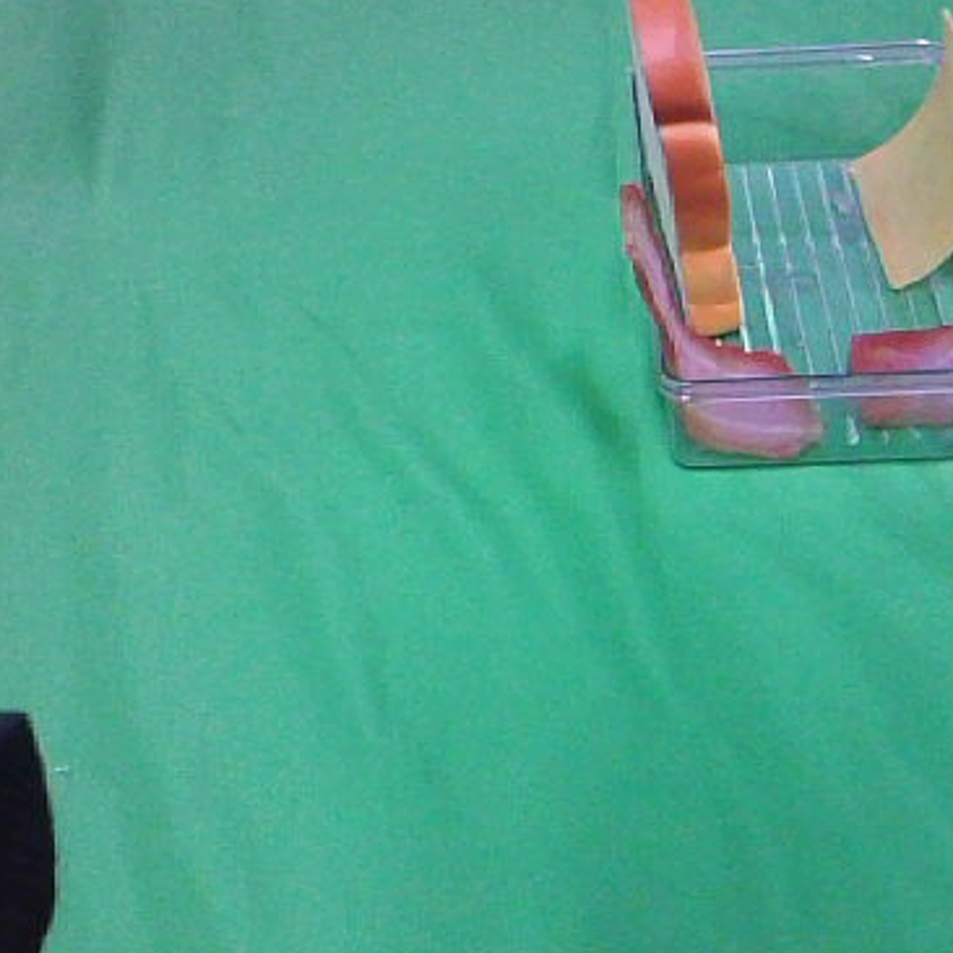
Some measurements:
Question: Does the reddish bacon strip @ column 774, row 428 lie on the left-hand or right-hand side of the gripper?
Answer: right

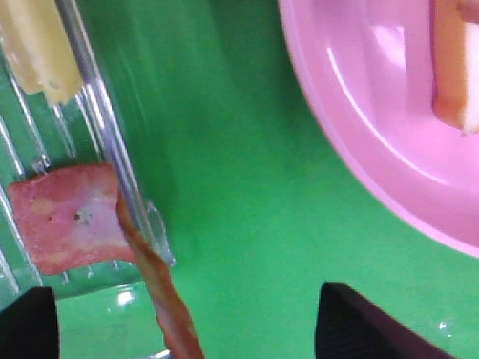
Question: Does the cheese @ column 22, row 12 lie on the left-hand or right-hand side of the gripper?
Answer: left

